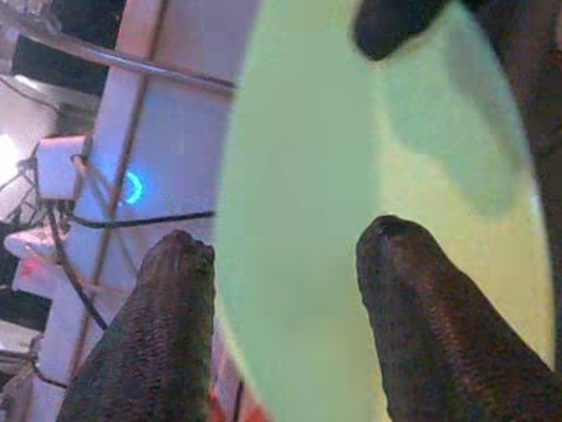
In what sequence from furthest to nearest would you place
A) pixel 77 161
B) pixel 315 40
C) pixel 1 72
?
pixel 1 72, pixel 77 161, pixel 315 40

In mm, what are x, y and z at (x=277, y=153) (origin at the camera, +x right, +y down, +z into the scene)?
(-2, -28, 258)

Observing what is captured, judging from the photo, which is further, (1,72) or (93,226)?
(1,72)

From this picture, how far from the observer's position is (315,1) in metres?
0.223

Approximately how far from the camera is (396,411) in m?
0.078

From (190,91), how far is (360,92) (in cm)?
36.7

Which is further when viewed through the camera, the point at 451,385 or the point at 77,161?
the point at 77,161

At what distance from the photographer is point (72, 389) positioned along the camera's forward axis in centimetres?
6.5

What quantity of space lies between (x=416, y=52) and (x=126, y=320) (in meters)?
0.148

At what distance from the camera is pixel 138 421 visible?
5.9 cm

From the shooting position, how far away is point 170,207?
0.554 m

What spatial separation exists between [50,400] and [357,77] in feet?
1.630

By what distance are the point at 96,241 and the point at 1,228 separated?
4.93 inches

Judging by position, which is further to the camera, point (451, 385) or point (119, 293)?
point (119, 293)

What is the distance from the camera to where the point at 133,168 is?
0.549m

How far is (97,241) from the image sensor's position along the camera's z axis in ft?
1.772

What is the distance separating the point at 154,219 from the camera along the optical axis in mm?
540

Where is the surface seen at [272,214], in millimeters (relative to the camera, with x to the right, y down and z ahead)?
(-5, 2, 261)

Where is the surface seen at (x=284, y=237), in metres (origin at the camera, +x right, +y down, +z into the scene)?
(0.002, 0.014, 0.257)

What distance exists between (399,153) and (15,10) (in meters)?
0.376

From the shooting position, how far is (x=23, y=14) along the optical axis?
0.428 metres

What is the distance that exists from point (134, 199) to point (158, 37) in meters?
0.179

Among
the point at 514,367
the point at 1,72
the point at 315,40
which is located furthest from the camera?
the point at 1,72
